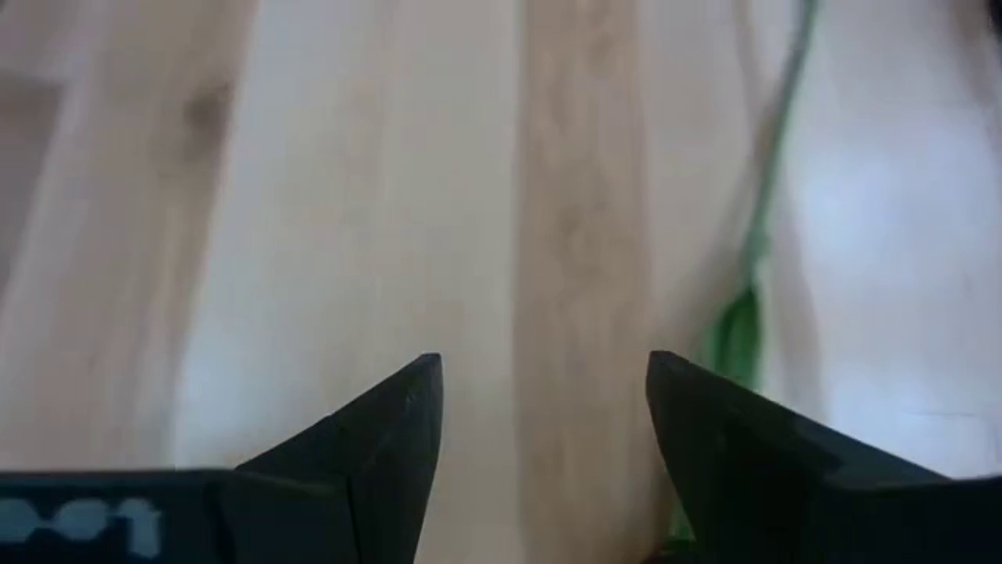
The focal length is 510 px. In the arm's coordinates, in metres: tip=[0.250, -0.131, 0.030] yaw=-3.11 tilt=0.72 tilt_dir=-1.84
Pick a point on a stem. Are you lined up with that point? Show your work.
Stem: at (764, 221)
Where the gripper would land, going straight down: (506, 396)
Offset right in the image: about 0.095 m
Offset up in the image: about 0.063 m
Image right, in the arm's axes = (cos(yaw), sin(yaw)) = (cos(-3.11), sin(-3.11)) = (-1.000, -0.032)
Image up, in the arm's axes = (-sin(yaw), cos(yaw)) = (0.032, -1.000)
Move = offset right * image right + offset up * image up = 0.095 * (-1.000, -0.032) + 0.063 * (0.032, -1.000) = (-0.093, -0.066) m
Goal = tip + move = (0.250, -0.131) + (-0.093, -0.066) = (0.157, -0.197) m
Length of the move = sqrt((-0.093)^2 + (-0.066)^2) = 0.114 m
Lined up (within 0.02 m)? 0.114 >= 0.02, so no
